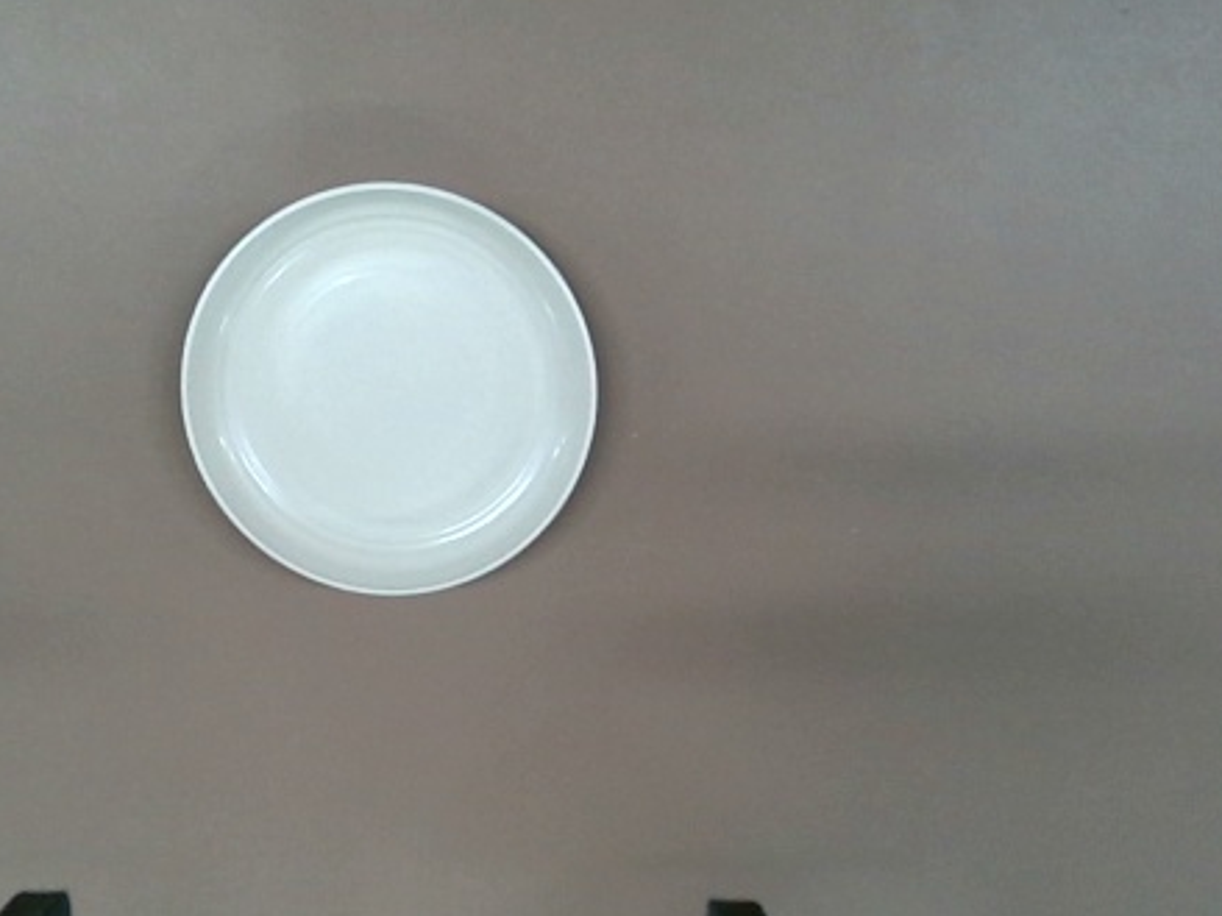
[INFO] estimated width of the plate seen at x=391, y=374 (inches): 7.8
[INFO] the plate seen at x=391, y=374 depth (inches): 21.0
